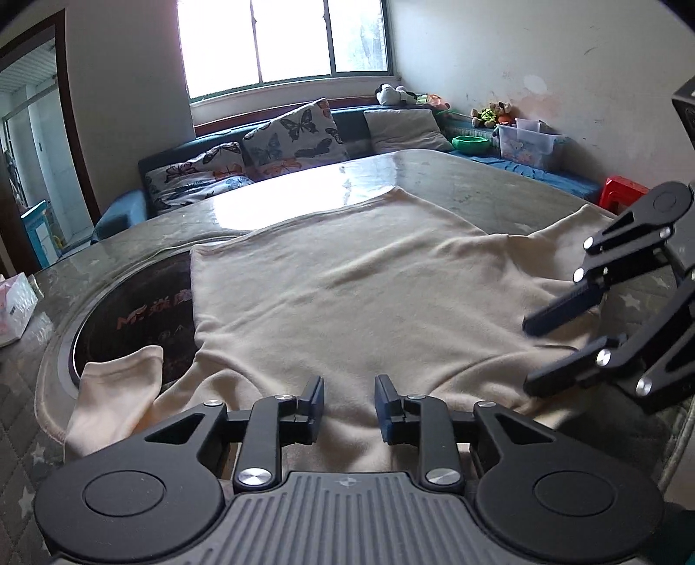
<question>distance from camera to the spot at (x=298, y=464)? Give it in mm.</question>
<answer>It's 136 millimeters away.</answer>
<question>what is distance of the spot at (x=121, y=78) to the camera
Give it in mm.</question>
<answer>The depth is 1216 millimeters.</answer>
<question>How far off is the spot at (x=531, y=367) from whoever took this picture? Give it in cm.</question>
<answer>The depth is 16.0 centimeters.</answer>
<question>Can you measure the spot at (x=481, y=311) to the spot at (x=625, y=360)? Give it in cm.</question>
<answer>Somewhere around 12.0 centimeters.</answer>
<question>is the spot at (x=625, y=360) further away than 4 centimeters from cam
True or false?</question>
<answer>True</answer>
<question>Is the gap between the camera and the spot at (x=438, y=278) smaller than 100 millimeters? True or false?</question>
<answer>False</answer>
